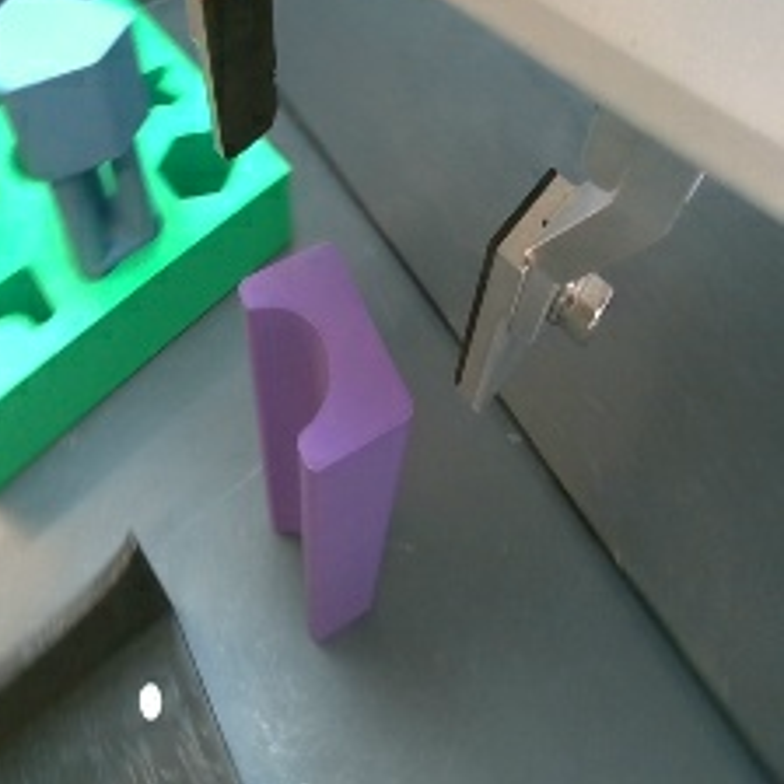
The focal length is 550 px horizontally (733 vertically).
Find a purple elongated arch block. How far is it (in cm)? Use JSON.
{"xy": [334, 411], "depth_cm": 16.3}
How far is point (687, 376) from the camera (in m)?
0.271
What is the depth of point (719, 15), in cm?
6.0
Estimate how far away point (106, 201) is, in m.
0.325
